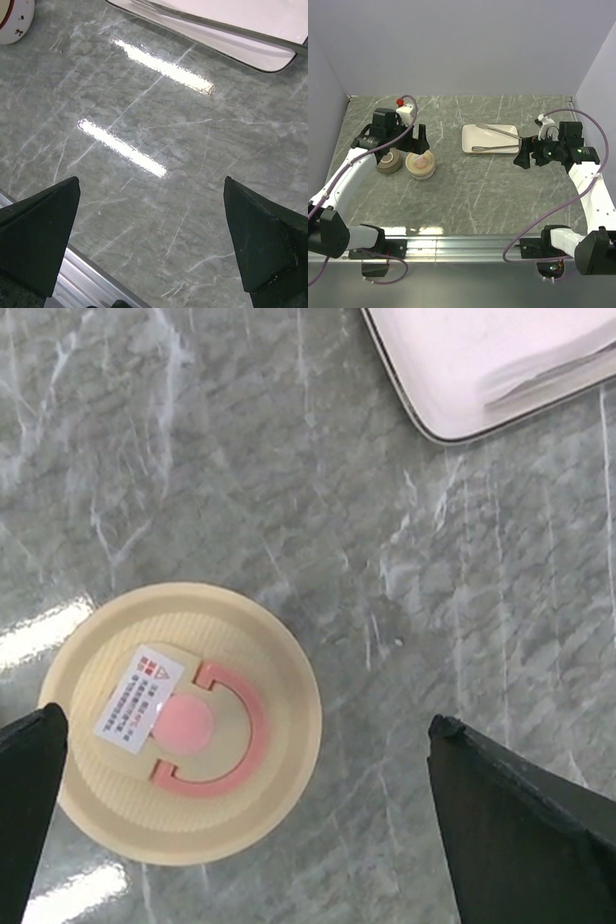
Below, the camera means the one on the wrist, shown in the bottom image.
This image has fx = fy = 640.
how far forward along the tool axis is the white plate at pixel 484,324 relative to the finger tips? 0.279 meters
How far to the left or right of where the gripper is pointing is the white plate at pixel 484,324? 0.119 meters right
